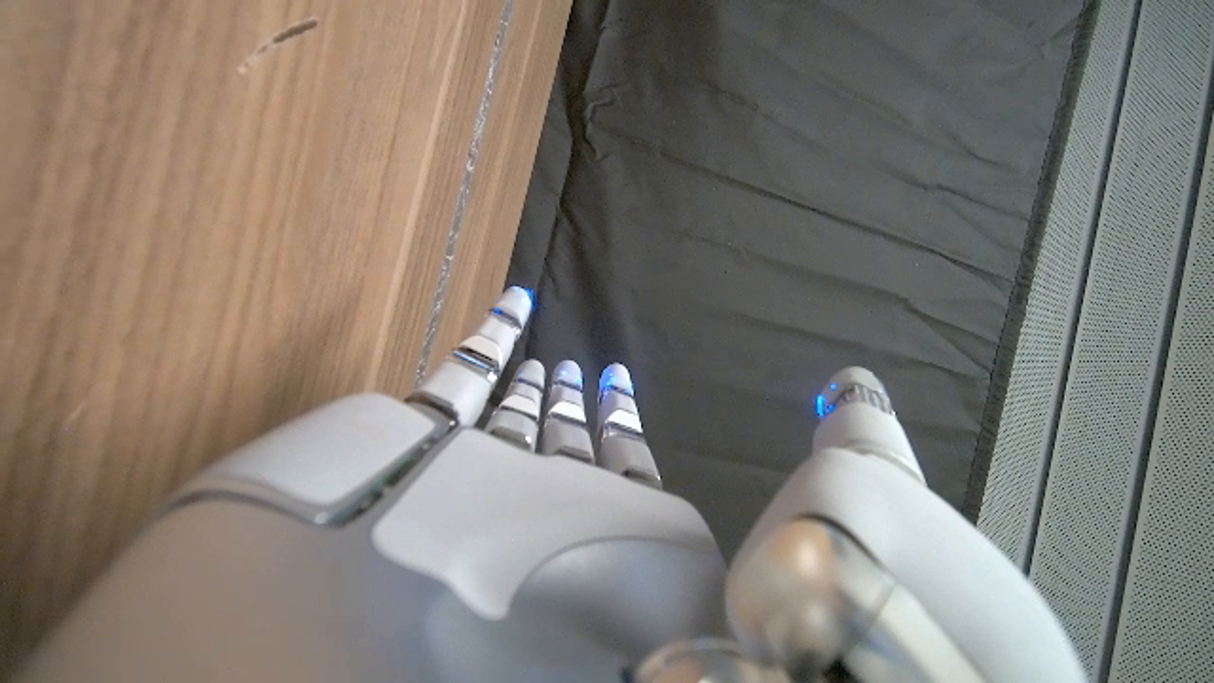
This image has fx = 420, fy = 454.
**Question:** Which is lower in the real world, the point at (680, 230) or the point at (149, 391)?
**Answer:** the point at (149, 391)

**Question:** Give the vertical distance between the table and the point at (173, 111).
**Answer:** 0.0 inches

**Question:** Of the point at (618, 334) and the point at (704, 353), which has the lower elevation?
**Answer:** the point at (618, 334)

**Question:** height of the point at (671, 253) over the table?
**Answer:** 8.5 inches

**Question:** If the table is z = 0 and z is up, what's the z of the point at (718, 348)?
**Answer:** 12.5 inches

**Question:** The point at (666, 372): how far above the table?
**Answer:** 9.8 inches

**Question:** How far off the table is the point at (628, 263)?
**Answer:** 6.3 inches

